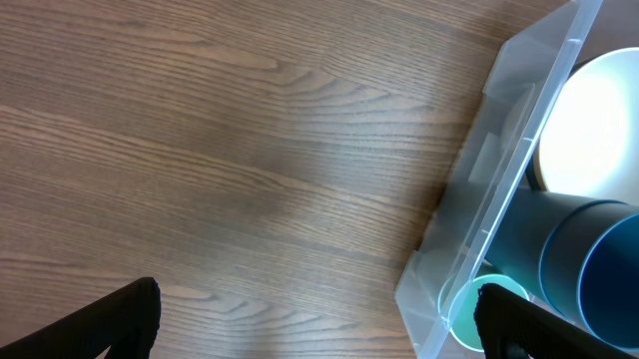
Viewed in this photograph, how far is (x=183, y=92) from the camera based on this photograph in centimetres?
36.0

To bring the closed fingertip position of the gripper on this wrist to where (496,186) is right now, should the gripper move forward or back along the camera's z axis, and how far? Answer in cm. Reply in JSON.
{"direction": "forward", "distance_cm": 16.8}

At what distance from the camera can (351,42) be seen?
0.364m

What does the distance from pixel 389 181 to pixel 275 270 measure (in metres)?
0.176

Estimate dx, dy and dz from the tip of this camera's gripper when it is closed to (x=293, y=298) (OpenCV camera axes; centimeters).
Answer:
(-3.5, 11.3, 30.8)

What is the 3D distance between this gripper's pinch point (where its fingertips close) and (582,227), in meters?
0.200

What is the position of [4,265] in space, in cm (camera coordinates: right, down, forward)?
(-37.2, 10.0, 37.7)

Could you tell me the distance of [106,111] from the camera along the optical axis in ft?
1.176

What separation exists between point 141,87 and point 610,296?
0.466 metres

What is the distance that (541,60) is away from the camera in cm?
27.4

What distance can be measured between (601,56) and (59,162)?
1.831ft

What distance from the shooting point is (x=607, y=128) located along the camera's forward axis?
35.8cm

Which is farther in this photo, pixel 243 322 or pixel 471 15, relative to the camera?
pixel 243 322

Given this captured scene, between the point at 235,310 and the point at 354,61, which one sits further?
the point at 235,310

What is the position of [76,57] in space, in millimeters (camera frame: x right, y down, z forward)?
(-267, -135, 349)

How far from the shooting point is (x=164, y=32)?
0.351 metres

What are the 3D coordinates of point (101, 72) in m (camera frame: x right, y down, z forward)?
(-0.242, -0.119, 0.352)

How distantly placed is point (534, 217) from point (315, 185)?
221 millimetres

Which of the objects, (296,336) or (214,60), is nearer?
(214,60)

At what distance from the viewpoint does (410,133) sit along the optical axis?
15.04 inches

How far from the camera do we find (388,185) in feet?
1.277

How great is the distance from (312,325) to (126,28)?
1.336 feet

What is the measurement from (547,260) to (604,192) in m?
0.228

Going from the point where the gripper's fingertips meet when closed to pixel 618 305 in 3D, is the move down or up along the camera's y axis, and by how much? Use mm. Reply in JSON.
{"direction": "down", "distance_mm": 54}

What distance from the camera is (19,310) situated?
386 mm
